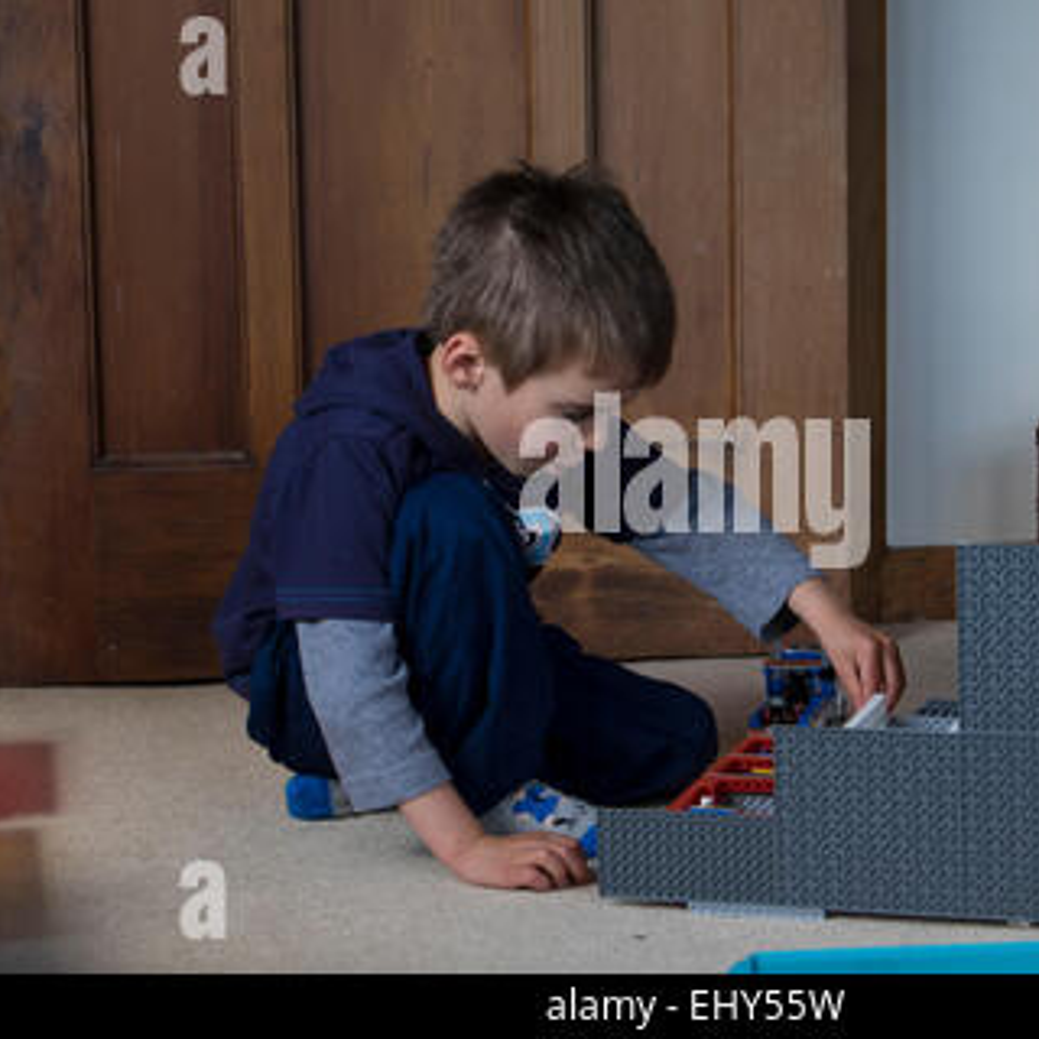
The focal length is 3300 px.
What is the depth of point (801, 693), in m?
2.689
